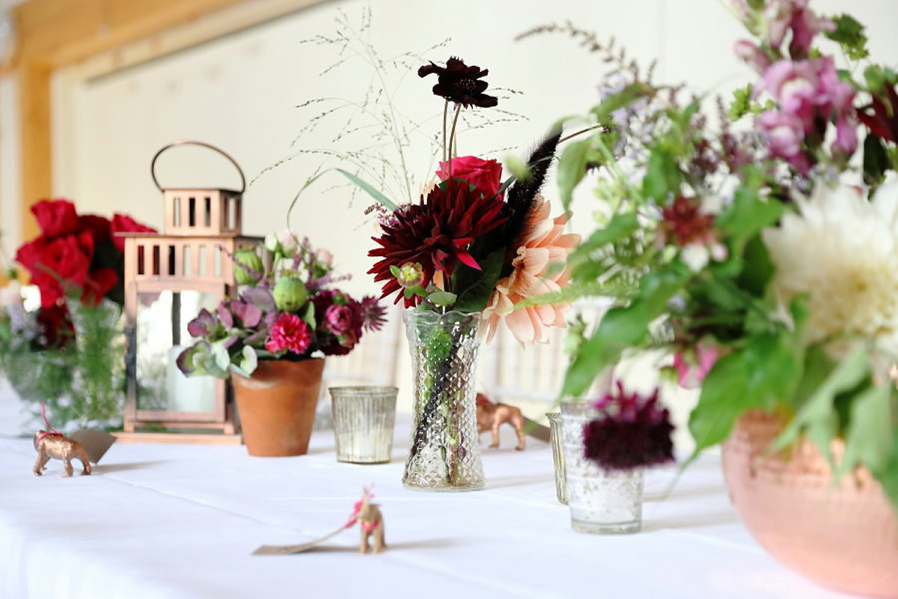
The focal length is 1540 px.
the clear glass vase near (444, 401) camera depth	120 centimeters
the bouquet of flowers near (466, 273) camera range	121 centimeters
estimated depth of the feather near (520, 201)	120 centimeters
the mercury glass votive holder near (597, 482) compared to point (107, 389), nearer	the mercury glass votive holder near (597, 482)
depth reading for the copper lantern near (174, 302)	152 centimeters
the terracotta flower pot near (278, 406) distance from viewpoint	139 centimeters
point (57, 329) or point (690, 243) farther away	point (57, 329)
